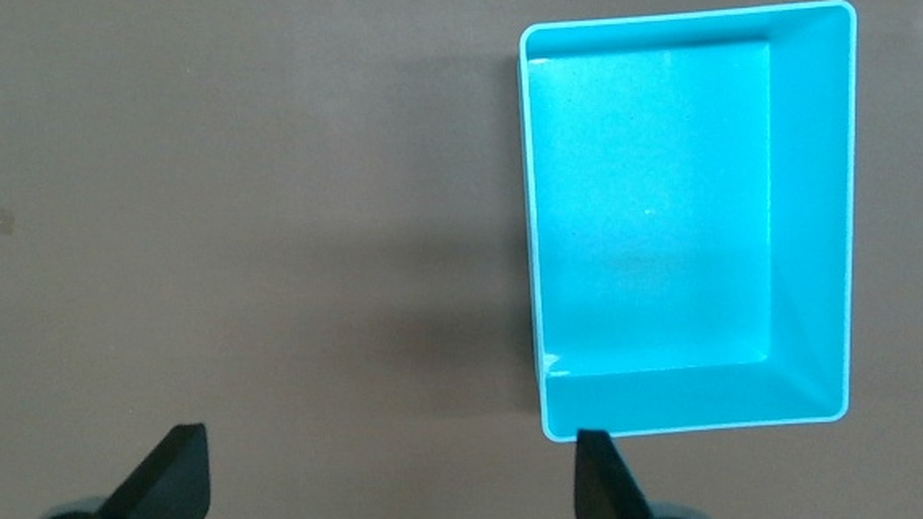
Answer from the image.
Operator: Would the gripper have to move left or right to meet the box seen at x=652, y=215?
Robot: The box? right.
Operator: tell me up or down in the wrist image to point at the box
Robot: It has to go up to point at the box.
Operator: The box: still ahead of the fingertips after they advance 20 centimeters in the direction they face? True or false?
Robot: true
